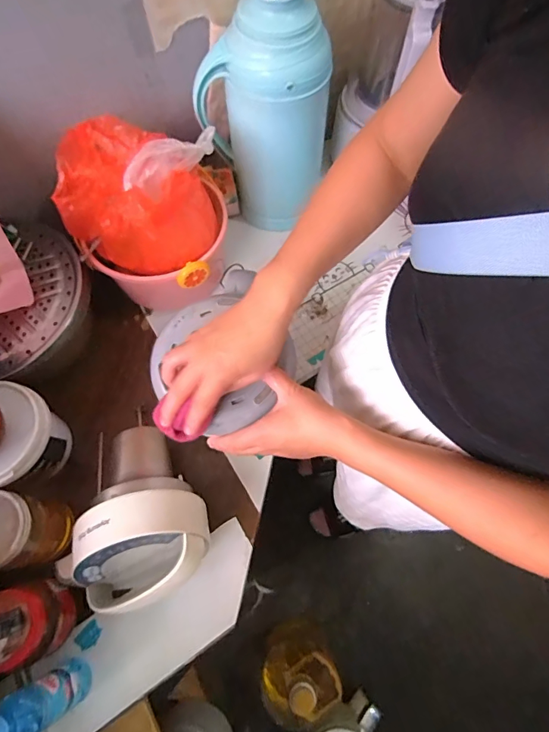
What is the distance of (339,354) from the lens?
0.490 m

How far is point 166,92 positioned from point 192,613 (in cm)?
75.3

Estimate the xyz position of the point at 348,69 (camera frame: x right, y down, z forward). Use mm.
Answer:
(141, -564, 742)

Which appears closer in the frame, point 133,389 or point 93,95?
point 93,95

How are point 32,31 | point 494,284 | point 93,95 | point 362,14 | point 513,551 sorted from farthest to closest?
1. point 362,14
2. point 93,95
3. point 32,31
4. point 513,551
5. point 494,284

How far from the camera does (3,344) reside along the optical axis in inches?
22.72

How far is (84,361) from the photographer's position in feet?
2.285

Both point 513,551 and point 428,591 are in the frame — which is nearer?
point 513,551

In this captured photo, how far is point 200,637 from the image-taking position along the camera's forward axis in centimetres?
57.2

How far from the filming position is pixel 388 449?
38.3 cm

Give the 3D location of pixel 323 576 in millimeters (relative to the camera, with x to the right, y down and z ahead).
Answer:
(142, 592, 1231)

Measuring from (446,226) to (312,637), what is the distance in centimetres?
117.9

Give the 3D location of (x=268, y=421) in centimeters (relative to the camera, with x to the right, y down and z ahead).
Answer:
(-0.5, 5.5, 43.2)

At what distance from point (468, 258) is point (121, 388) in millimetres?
600

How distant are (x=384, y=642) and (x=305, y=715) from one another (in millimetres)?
445

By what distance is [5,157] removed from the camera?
1.898ft

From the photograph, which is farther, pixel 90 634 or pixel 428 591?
pixel 428 591

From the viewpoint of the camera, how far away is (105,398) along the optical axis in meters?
0.693

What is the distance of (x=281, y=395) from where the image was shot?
43.0 centimetres

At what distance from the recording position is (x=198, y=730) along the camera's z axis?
3.057 ft

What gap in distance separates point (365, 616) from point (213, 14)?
4.576 ft

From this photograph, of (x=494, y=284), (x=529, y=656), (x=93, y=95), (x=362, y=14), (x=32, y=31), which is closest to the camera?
(x=494, y=284)

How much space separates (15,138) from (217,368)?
481 millimetres
